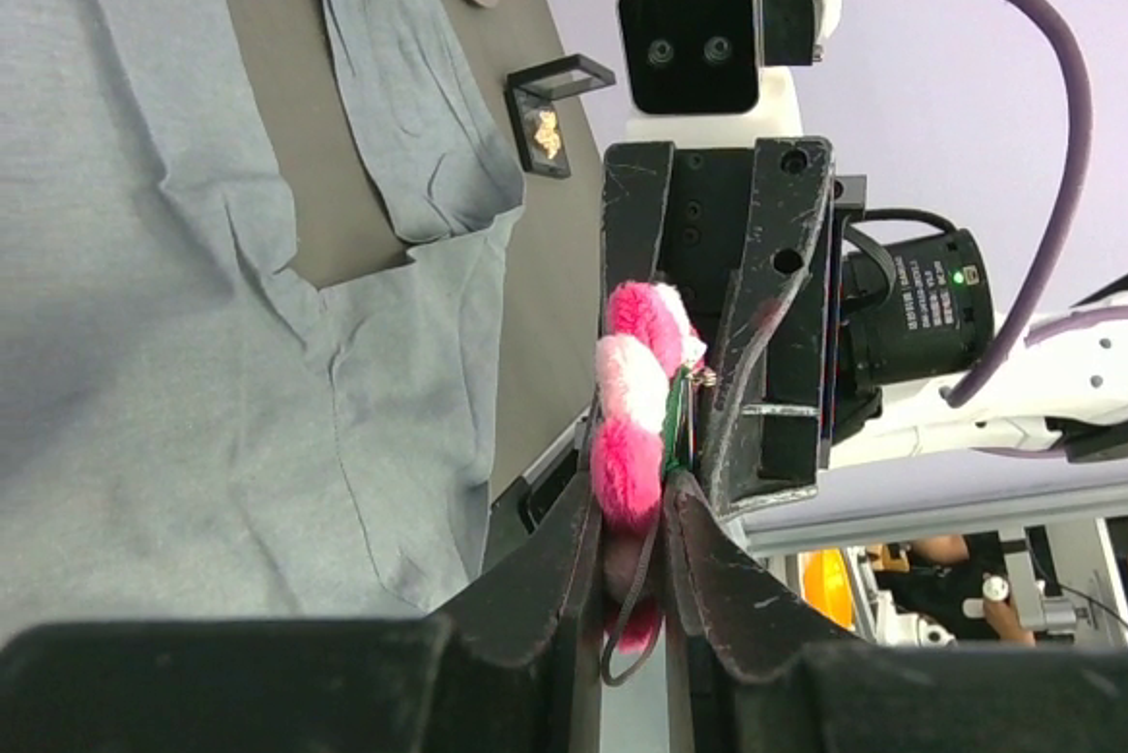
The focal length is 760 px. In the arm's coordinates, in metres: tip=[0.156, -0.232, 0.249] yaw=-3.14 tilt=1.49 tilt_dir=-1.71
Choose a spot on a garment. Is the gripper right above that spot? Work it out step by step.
Garment: pixel (235, 440)
Spot straight below the gripper: (12, 621)
Error right in the image ≈ 0.050 m
Error up in the image ≈ 0.088 m
Image right, in the arm's axes = (cos(yaw), sin(yaw)) = (cos(-3.14), sin(-3.14)) = (-1.000, -0.002)
Image up, in the arm's axes = (-sin(yaw), cos(yaw)) = (0.002, -1.000)
Move = error right · image right + error up · image up = 0.050 · (-1.000, -0.002) + 0.088 · (0.002, -1.000) = (-0.050, -0.088) m
Target = tip + move = (0.156, -0.232) + (-0.050, -0.088) = (0.106, -0.320) m
Length of the move = √((-0.050)² + (-0.088)²) = 0.101 m
Lined up (within 0.02 m)? 0.101 ≥ 0.02, so no
